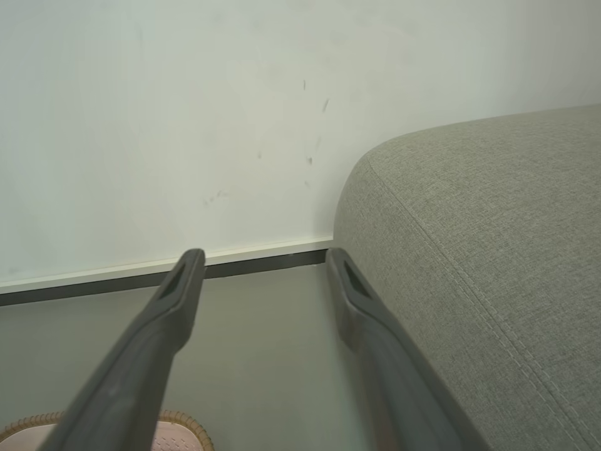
**What is the Euclidean distance between the spot at <179, 317> and the spot at <392, 278>?
A: 0.127 m
B: 0.478 m
C: 0.247 m
D: 0.926 m**
C

**If I'm looking through this camera, how far away is the spot at <487, 53>?
A: 0.308 m
B: 0.821 m
C: 1.341 m
D: 0.503 m**
D

**How distant is the spot at <487, 53> from the spot at <233, 134>?
A: 1.395 m
B: 0.422 m
C: 0.233 m
D: 0.768 m**
B

**From where this photo was taken, how far away is the spot at <498, 232>?
A: 0.088 m
B: 0.144 m
C: 0.236 m
D: 0.054 m**
C

**Which has the larger distance to the camera, the spot at <233, 134> or the spot at <179, 317>?
A: the spot at <179, 317>
B: the spot at <233, 134>**
B

**Work out how far the spot at <392, 278> is from the camera's viewpoint.
A: 2.018 m
B: 0.293 m
C: 1.061 m
D: 0.558 m**
B

